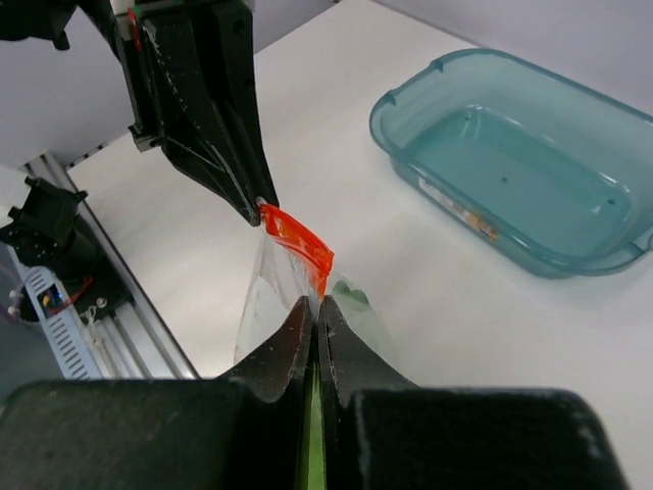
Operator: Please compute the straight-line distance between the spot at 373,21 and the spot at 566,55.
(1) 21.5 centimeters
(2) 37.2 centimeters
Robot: (2)
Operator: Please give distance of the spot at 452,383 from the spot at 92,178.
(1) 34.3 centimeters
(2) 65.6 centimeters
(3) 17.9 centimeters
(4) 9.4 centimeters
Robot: (2)
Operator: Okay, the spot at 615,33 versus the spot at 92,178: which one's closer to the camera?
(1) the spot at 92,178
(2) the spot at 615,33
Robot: (2)
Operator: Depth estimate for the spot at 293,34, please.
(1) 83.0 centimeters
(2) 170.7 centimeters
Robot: (1)
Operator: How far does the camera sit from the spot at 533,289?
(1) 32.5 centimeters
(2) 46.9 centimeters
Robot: (2)
